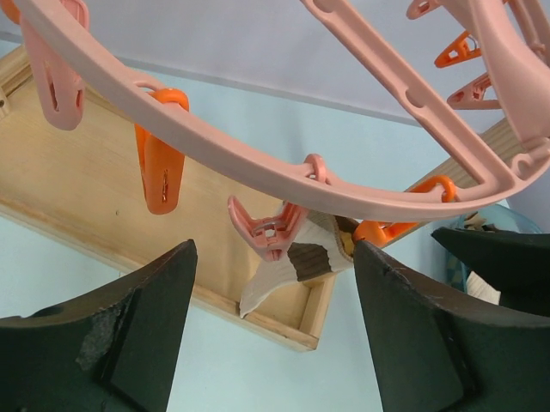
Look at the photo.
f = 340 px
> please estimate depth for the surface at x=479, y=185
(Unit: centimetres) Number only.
14.9
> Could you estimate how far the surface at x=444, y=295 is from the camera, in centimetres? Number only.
8.6
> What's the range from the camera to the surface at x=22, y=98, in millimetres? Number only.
494
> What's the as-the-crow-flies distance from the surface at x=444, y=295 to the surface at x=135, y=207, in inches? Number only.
18.8
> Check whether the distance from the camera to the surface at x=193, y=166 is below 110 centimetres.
Yes.
